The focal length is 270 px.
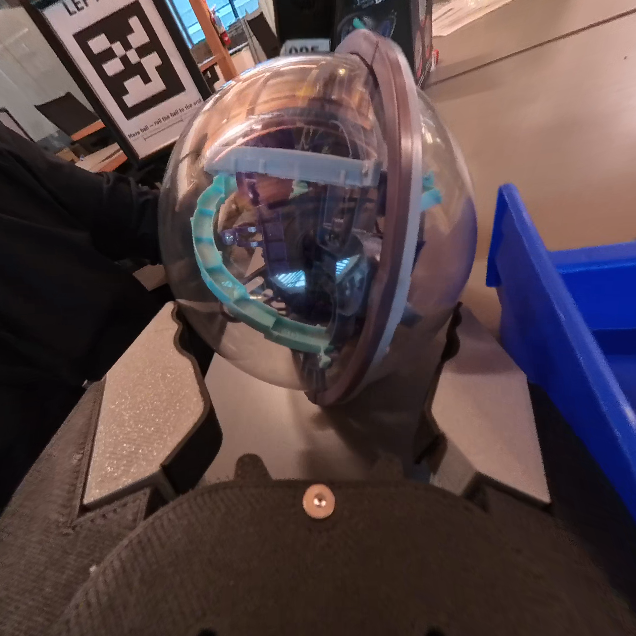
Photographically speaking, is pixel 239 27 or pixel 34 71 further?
pixel 239 27

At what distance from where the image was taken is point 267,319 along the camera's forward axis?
9.1 cm

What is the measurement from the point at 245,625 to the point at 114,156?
1889mm

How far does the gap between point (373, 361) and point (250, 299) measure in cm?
4.7

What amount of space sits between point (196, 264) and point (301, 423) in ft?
0.413

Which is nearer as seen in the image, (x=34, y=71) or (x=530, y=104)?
(x=530, y=104)

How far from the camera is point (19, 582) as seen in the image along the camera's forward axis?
0.043 meters

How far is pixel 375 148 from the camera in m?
0.082

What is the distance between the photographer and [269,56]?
3445mm

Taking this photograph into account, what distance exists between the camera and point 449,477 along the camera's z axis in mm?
65

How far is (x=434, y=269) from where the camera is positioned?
89 millimetres

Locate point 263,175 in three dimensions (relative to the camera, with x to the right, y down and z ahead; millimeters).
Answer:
(-18, -46, 86)

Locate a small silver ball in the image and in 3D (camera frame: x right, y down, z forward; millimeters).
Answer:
[229,237], at (-31, -28, 93)

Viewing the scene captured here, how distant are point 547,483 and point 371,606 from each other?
45 mm

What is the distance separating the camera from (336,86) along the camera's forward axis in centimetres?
8.9

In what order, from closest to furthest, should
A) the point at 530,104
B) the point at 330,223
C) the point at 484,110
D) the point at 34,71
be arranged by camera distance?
the point at 330,223
the point at 530,104
the point at 484,110
the point at 34,71

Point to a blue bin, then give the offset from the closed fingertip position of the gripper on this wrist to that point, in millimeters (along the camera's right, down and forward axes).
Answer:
(567, 309), offset (64, 12, -85)

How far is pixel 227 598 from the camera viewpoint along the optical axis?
0.039 metres

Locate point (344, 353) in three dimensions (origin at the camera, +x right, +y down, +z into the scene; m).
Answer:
(0.009, 0.012, 0.092)
